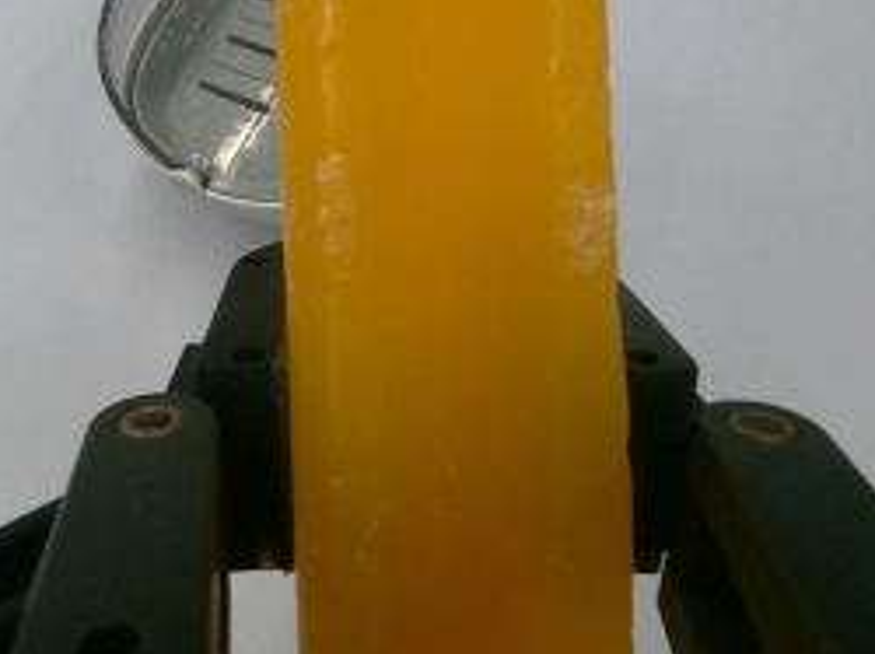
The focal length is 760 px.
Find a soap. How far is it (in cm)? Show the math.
Location: (449, 190)
Endpoints: (287, 330), (616, 320)
Apparent size = √((616 - 287)² + (330 - 320)²) = 329 px
True size ≈ 3.3 cm
Depth = focal length × true size / apparent size = 760 × 3.3 / 329 = 7.6 cm
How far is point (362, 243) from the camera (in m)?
0.075
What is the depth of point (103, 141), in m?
0.249
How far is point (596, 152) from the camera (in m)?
0.077
